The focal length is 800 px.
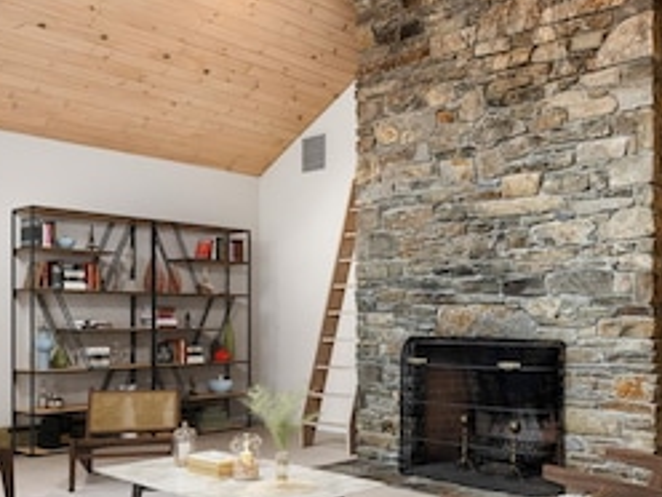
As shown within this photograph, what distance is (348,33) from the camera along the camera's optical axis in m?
7.06

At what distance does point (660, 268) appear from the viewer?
175 inches

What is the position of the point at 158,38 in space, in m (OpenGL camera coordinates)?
(-1.23, 1.50, -6.44)

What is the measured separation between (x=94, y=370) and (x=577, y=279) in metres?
4.32

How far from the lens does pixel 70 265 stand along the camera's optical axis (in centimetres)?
713

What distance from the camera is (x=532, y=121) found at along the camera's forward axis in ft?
16.6

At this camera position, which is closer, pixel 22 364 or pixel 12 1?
pixel 12 1

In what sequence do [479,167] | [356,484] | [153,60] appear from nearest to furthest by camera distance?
[356,484] → [479,167] → [153,60]

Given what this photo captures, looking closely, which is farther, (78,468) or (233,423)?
(233,423)

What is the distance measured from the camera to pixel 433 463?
5.53m

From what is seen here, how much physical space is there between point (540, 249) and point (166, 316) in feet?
13.1

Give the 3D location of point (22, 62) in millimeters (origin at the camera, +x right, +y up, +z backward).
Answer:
(-2162, 1276, -6326)

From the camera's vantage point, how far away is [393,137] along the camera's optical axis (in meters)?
5.96

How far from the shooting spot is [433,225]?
5.58m

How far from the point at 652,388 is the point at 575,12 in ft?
7.53

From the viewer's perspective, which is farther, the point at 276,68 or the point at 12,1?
the point at 276,68

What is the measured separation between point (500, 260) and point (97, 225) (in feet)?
13.0

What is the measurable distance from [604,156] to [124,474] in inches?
125

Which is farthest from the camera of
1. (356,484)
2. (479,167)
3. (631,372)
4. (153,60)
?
(153,60)

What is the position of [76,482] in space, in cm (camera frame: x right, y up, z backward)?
(-167, -157, -540)

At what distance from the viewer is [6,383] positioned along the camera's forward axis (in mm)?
6888

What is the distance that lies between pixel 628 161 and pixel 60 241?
4813 mm

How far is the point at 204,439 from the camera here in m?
7.21
